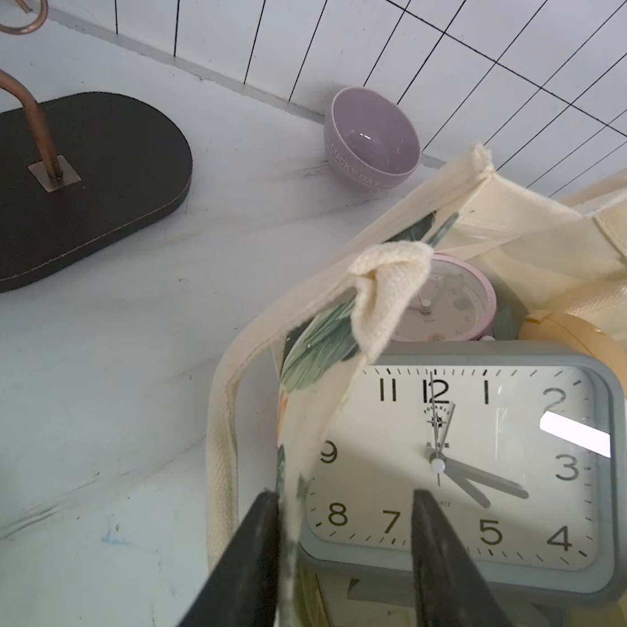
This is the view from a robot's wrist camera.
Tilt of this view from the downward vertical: 31°
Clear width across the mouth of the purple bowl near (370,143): 103 mm
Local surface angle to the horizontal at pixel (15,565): 0°
